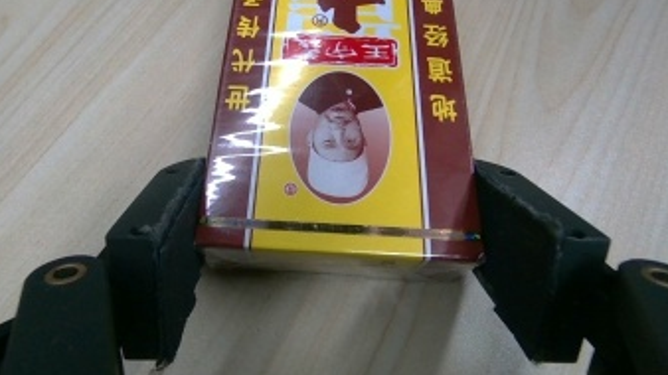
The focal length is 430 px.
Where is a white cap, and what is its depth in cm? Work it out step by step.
Position in the image: (338, 178)
Edge pixels: (310, 171), (367, 176)
Span in the image = sqrt((367 - 310)**2 + (176 - 171)**2) = 57 px
Actual span ~ 1.1 cm
Depth = focal length * actual span / span in the image = 430 * 1.1 / 57 = 8.3 cm
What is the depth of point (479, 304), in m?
0.107
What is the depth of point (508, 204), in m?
0.075
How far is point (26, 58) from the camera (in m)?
0.139
